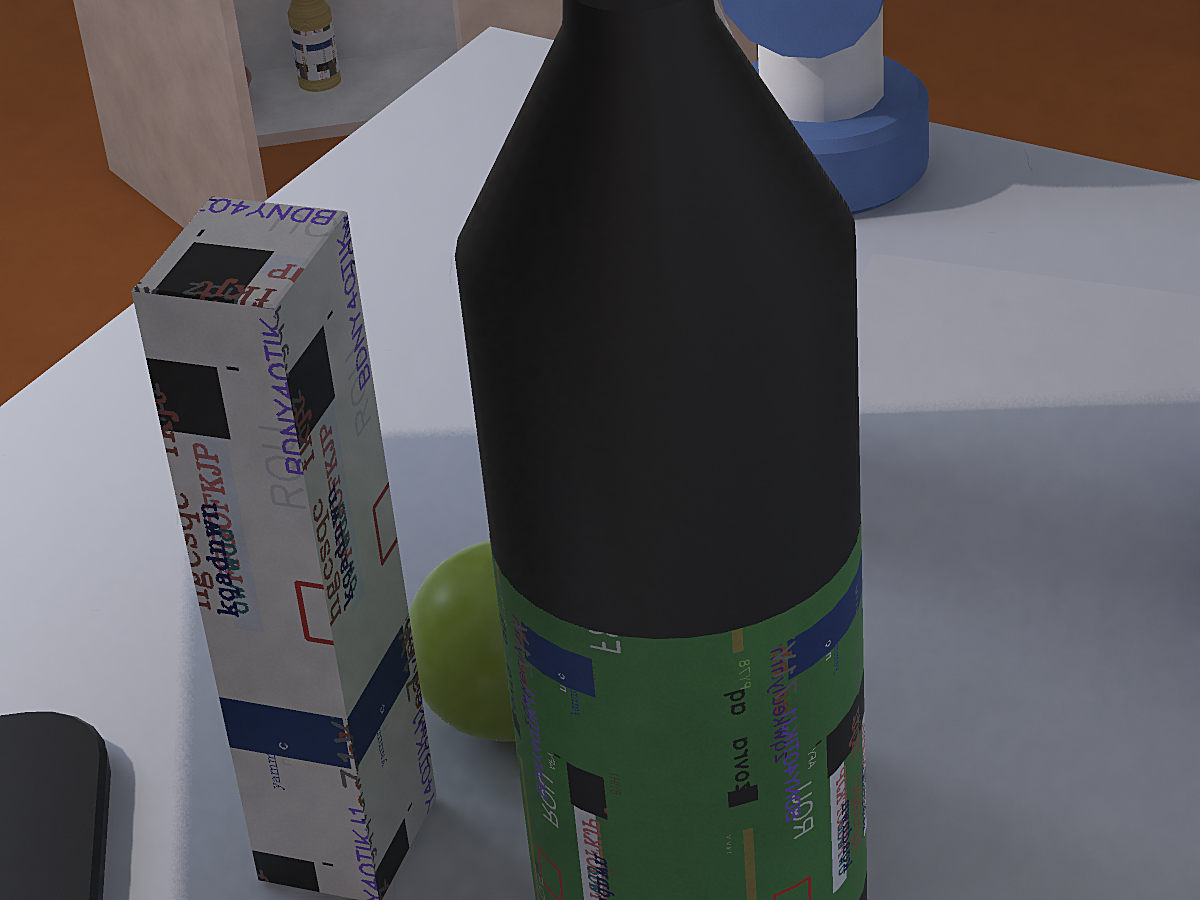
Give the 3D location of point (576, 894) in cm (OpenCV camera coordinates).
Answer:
(-0.6, 11.1, 63.6)

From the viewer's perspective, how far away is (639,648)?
22.58 inches

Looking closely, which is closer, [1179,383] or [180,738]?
[180,738]

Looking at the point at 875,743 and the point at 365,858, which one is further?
the point at 875,743

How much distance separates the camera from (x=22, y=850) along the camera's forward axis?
740 millimetres

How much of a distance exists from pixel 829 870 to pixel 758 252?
0.18 metres

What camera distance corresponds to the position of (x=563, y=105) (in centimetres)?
52.5

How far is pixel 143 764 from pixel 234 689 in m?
0.10

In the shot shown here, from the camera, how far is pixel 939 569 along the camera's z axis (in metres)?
0.83

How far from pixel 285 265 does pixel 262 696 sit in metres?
0.13

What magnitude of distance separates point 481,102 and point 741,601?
575 millimetres

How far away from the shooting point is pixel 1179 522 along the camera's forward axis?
83.7 cm

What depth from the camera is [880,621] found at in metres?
0.81

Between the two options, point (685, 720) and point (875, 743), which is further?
point (875, 743)

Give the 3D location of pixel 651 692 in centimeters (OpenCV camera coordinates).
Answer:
(1.2, 5.5, 58.1)

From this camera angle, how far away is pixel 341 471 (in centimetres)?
65.8

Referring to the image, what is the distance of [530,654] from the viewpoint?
0.60 metres
